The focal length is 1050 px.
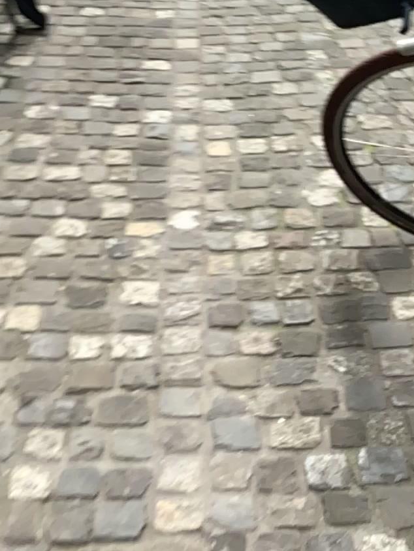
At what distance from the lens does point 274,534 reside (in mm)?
1913

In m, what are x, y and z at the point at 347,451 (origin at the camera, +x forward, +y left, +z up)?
(2.09, -0.28, -0.35)

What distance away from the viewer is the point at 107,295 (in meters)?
2.56

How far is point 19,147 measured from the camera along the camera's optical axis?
3190mm

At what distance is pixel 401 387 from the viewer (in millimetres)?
2233

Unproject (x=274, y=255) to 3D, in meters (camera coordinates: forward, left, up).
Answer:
(2.69, -0.17, 0.05)

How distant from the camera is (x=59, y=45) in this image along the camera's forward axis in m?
3.90

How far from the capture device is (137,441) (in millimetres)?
2129

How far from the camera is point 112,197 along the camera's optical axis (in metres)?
2.95

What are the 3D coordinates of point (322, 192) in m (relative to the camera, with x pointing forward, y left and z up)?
(2.94, -0.33, 0.24)

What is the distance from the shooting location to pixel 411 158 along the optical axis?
9.50 ft

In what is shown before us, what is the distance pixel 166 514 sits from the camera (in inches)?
77.3
